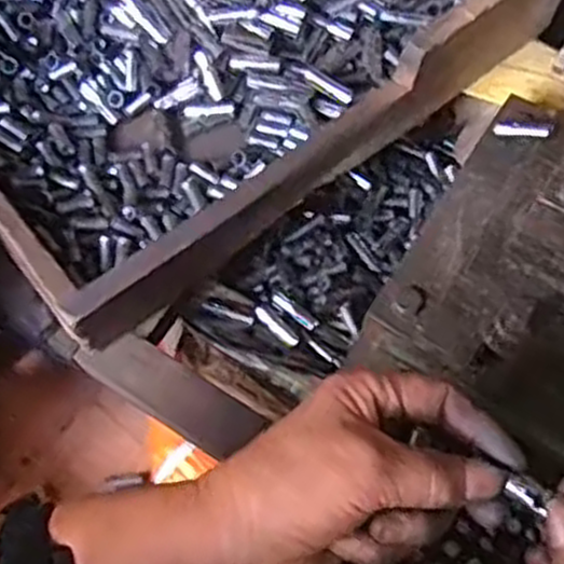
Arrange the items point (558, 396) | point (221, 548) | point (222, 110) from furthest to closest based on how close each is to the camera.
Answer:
point (222, 110), point (558, 396), point (221, 548)

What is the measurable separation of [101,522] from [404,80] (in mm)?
363

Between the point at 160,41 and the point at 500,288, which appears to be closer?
the point at 500,288

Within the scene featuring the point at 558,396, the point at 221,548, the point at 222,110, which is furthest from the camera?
the point at 222,110

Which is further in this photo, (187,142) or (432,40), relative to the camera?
(187,142)

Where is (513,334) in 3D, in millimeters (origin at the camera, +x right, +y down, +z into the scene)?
(136, 31, 502)

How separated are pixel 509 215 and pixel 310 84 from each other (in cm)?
18.2

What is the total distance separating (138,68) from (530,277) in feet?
1.043

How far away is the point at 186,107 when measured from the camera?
0.615m

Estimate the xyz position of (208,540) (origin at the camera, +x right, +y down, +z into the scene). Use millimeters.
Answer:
(-29, 100, 333)

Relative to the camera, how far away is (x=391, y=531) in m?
0.356

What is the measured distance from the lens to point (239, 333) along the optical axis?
2.045 ft

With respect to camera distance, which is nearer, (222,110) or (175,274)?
(175,274)

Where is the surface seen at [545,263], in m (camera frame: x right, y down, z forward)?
(0.156, -0.011, 0.504)

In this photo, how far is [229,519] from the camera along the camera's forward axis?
13.17 inches

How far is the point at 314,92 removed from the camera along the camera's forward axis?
0.622 metres

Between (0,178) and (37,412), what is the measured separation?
1.295 feet

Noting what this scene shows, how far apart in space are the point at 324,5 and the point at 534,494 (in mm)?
410

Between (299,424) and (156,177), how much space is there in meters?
0.295

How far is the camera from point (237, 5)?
61.9cm

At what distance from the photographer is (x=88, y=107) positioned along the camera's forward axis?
0.615 meters

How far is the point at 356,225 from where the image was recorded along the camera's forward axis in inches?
26.54

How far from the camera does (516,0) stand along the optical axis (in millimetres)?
577
